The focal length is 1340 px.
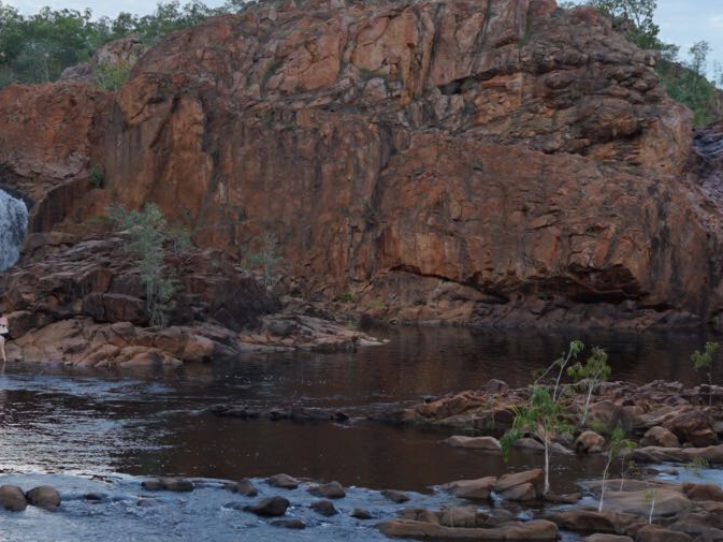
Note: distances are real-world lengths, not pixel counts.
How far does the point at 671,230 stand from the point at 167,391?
31.6 metres

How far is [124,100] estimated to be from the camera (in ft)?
228

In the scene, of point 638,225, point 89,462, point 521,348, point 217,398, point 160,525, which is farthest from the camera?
point 638,225

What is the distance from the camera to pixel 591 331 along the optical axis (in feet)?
198

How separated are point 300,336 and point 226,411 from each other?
1745 centimetres

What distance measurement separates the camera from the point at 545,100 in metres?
69.5

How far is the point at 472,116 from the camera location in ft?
230

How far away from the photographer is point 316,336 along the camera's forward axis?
52966 mm

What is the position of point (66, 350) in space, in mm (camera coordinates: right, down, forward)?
(-10017, 2689, 45003)

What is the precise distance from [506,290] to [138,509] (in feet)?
137

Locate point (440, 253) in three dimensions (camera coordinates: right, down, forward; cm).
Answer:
(382, -85, 6528)

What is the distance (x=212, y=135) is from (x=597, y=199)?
19936 mm

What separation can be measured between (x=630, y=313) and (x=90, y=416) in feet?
115

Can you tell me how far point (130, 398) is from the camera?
3754 cm

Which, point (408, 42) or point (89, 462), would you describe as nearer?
point (89, 462)

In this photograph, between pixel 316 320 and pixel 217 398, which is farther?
pixel 316 320

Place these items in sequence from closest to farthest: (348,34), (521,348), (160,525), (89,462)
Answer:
(160,525) < (89,462) < (521,348) < (348,34)

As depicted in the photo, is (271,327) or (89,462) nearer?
(89,462)

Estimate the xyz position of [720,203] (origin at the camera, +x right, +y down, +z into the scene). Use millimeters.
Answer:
(17710, -3375, 67246)

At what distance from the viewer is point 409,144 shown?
67572 mm

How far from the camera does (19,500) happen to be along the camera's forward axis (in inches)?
949

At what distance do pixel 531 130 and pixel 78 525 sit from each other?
48.9 metres

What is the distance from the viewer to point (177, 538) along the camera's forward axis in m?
22.5
